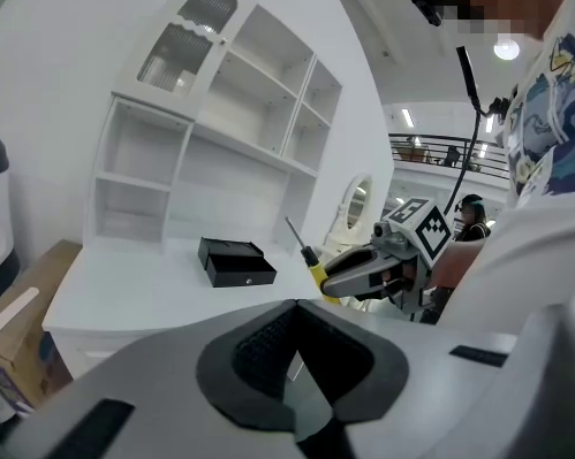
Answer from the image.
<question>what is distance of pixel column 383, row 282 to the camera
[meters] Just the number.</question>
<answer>0.20</answer>
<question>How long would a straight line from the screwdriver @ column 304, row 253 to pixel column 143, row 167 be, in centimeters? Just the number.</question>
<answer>80</answer>
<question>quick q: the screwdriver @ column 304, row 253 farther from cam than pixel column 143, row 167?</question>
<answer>nope</answer>
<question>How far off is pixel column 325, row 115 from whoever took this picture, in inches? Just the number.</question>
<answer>37</answer>
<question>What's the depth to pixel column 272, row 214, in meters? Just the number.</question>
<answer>1.15</answer>
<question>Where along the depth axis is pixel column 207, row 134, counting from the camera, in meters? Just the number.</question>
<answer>0.62</answer>
